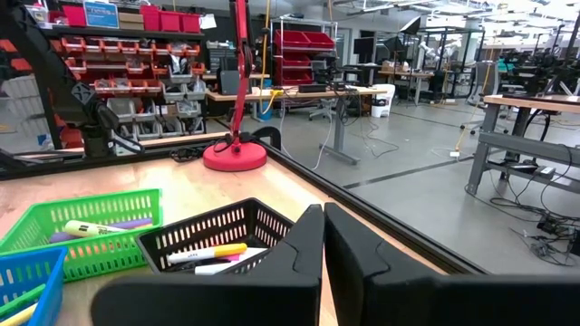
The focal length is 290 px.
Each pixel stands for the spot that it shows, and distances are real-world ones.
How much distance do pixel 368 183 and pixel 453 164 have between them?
1.09 metres

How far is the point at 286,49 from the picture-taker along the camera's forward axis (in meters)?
4.91

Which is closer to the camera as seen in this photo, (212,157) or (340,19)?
(212,157)

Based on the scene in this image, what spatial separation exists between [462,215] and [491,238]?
0.28 m

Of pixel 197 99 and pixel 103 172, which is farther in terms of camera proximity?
pixel 197 99

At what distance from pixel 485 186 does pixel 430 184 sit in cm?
45.6

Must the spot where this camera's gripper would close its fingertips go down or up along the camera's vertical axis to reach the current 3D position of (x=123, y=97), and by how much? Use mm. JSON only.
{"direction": "up", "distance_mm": 482}

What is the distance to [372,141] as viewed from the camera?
3702 mm

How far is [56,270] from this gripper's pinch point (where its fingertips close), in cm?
28.2

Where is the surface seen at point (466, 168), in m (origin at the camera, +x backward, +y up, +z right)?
(-2.879, -0.057, 1.729)

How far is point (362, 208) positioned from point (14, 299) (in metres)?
0.42

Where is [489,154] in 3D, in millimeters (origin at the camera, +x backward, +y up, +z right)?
(-2314, 69, 1579)

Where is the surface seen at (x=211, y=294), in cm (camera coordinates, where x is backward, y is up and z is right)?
(-3.5, -1.6, -0.9)

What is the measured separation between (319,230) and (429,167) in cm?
315.8

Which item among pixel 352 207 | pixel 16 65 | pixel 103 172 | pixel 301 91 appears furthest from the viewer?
pixel 301 91

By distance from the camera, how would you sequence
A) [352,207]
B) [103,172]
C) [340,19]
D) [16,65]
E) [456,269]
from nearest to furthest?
1. [456,269]
2. [352,207]
3. [103,172]
4. [16,65]
5. [340,19]

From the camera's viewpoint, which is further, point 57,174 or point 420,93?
point 420,93

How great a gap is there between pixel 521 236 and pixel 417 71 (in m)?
4.08

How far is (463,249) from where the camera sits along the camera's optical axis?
1.69 m

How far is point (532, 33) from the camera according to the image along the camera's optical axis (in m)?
4.51

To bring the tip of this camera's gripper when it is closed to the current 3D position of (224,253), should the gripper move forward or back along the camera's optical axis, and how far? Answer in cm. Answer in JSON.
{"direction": "forward", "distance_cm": 22.6}

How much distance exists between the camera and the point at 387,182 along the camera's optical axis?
256.6cm

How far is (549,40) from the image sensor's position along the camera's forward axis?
426.7 cm

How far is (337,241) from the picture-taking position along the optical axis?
0.08 meters

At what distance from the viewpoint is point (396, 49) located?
5207 mm

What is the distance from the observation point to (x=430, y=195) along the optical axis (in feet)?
7.70

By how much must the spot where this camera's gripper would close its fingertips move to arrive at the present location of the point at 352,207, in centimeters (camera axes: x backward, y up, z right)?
(-37.6, -5.5, 9.3)
